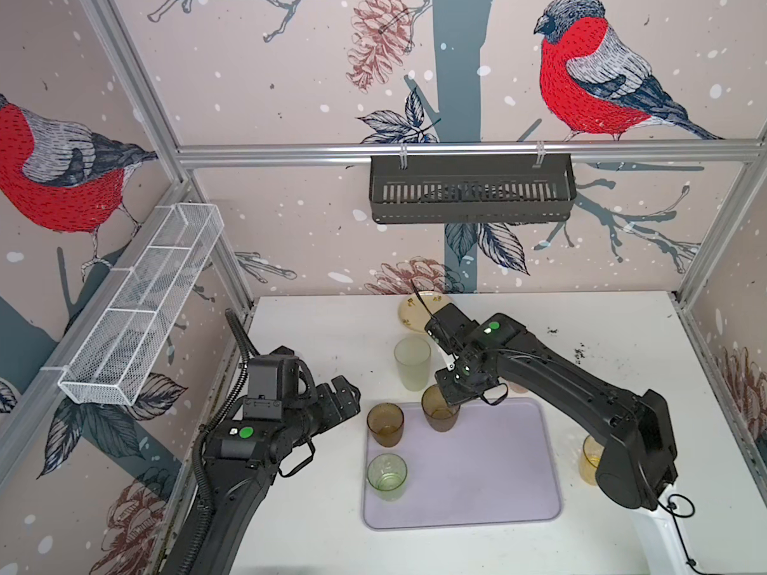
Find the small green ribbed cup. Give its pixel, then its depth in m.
(386, 471), 0.907 m
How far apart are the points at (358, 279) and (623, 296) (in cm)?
71.1
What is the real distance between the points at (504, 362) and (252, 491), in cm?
33.8
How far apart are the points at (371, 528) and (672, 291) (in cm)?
99.1
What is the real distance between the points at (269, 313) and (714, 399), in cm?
110.4
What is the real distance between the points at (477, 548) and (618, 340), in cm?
61.0
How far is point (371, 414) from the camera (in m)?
0.921
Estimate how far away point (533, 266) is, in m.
1.208
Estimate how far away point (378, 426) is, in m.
0.962
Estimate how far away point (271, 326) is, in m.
1.197
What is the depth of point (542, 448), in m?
0.952
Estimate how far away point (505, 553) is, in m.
0.828
